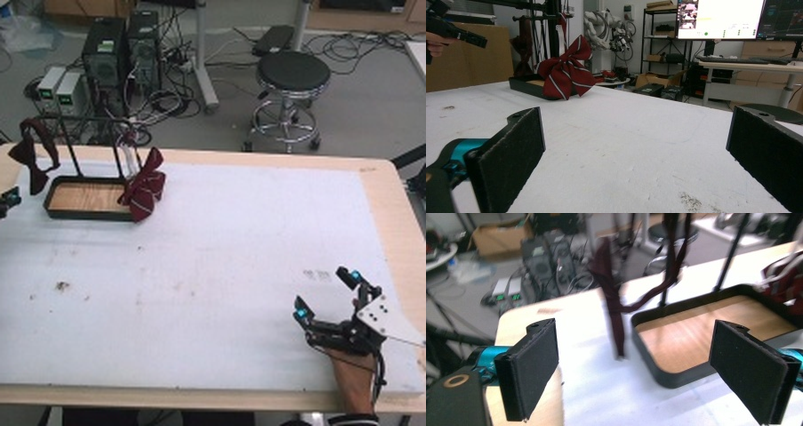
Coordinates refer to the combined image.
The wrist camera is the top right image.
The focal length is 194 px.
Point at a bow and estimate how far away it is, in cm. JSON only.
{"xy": [566, 73], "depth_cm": 44.1}
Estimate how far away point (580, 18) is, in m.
2.399
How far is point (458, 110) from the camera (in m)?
0.373
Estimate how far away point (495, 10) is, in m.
2.109
